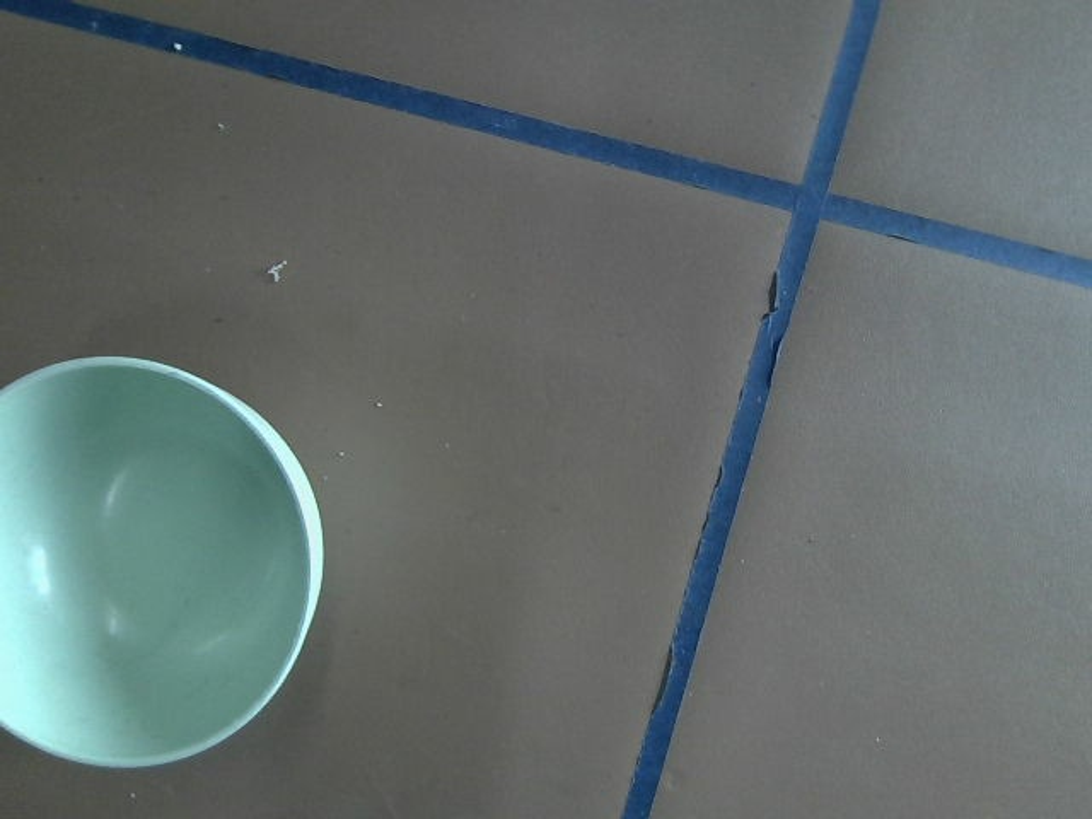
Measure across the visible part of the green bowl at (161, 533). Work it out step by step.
Real size ≈ 13.0 cm
Edge pixels: (161, 364), (161, 761)
Apparent size = 761 - 364 = 397 px
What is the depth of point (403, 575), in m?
0.31
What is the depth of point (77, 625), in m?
0.29
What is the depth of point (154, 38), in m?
0.30
